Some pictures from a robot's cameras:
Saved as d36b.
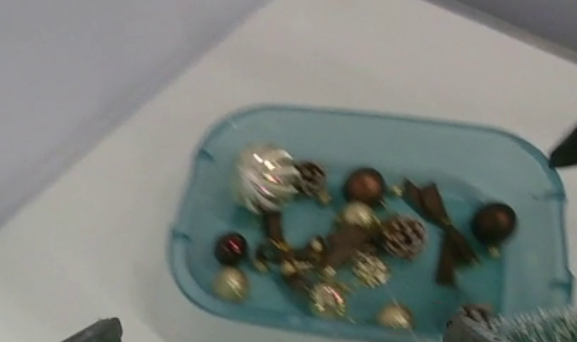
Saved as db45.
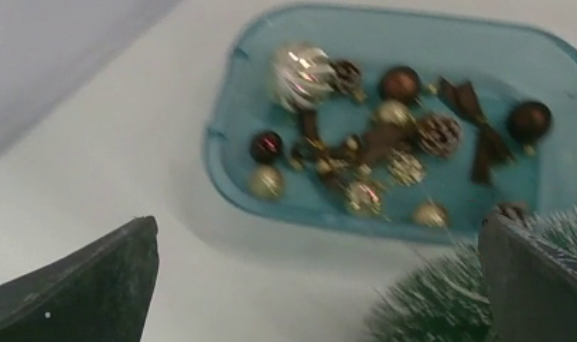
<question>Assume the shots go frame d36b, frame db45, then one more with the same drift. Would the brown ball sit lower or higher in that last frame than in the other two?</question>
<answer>Higher</answer>
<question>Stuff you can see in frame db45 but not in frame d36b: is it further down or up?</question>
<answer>Down</answer>
